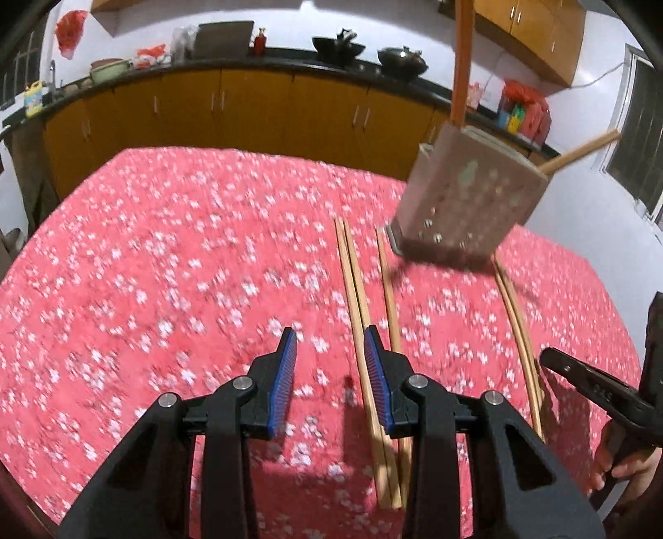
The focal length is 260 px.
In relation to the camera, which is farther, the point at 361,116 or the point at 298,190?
the point at 361,116

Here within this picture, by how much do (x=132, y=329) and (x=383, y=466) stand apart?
0.632 feet

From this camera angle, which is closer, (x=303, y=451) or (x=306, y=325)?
(x=303, y=451)

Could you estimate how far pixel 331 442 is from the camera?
0.418 ft

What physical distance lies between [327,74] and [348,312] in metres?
1.254

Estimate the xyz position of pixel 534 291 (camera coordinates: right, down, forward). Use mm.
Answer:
(293, 32, 281)

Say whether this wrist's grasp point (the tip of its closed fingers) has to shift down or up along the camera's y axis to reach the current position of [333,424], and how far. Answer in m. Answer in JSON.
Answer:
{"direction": "down", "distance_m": 0.060}

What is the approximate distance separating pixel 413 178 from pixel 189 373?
0.253 m

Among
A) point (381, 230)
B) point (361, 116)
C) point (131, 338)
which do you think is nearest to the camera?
point (131, 338)

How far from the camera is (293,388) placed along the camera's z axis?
148 millimetres

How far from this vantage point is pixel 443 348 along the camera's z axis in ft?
0.624

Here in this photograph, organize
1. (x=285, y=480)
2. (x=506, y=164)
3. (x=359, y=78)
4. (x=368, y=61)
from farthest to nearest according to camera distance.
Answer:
(x=368, y=61)
(x=359, y=78)
(x=506, y=164)
(x=285, y=480)

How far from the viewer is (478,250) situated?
10.13 inches

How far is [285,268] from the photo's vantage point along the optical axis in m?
0.215

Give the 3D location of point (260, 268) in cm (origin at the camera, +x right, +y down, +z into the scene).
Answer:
(-5.9, -0.1, 20.9)

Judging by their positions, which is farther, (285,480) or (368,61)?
(368,61)

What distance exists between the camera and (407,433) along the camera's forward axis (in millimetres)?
64

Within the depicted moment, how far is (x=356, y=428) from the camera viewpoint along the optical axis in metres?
0.136

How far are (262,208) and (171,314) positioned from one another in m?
0.153

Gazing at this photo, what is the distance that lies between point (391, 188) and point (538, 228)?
1.933 m

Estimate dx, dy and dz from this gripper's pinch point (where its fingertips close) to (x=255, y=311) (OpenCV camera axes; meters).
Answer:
(-0.054, -0.004, 0.050)

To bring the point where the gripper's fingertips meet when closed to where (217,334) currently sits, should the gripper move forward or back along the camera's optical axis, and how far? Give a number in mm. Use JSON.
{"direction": "forward", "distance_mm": 29}

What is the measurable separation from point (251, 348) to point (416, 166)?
8.56 inches

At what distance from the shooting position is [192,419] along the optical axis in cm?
6.2

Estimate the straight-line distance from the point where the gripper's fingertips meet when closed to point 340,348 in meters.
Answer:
0.049

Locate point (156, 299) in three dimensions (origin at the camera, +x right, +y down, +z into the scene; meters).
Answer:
(-0.134, 0.023, 0.163)

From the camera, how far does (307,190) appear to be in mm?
310
